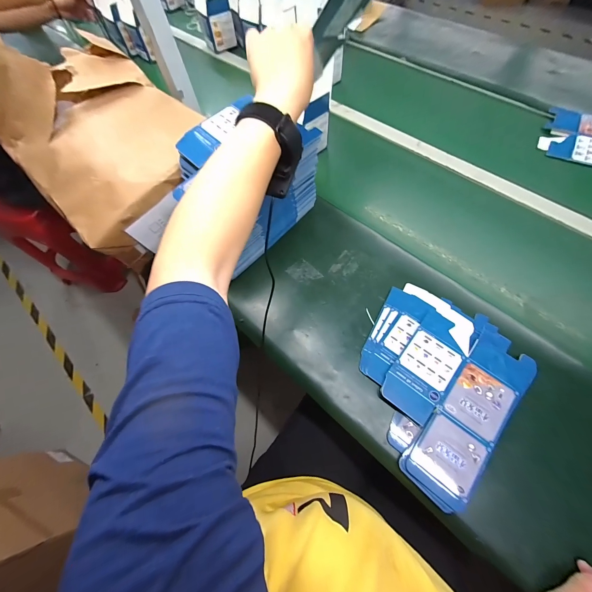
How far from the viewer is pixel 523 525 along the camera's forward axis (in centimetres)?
34.2

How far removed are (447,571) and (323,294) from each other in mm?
452

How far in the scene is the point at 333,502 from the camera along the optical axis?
10.03 inches

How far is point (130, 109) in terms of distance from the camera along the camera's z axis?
0.560 meters

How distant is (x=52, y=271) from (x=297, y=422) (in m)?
1.384

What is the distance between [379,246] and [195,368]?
1.405ft

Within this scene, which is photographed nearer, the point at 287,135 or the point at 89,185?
the point at 287,135

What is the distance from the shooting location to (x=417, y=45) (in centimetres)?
78.9

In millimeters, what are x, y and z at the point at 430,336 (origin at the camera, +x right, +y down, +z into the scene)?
(211, 64, 423)

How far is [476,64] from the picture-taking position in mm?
722

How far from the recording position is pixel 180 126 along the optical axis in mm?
534

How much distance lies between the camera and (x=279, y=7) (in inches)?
28.89

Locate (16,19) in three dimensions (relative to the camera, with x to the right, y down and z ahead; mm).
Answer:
(-790, -782, 762)

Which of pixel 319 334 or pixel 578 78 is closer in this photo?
pixel 319 334

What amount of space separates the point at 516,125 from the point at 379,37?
0.518 meters

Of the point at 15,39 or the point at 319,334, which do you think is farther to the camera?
the point at 15,39

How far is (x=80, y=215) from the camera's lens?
48.1 cm

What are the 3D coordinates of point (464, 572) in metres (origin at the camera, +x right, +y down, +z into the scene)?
(0.243, 0.400, 0.390)

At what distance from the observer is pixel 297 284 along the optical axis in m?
0.496

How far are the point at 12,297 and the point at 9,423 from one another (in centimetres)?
76.5

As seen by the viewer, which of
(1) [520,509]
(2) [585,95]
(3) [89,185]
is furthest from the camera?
(2) [585,95]

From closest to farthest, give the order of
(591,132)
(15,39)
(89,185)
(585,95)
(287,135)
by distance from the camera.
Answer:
(287,135), (89,185), (591,132), (585,95), (15,39)

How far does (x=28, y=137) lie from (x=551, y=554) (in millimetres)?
1104
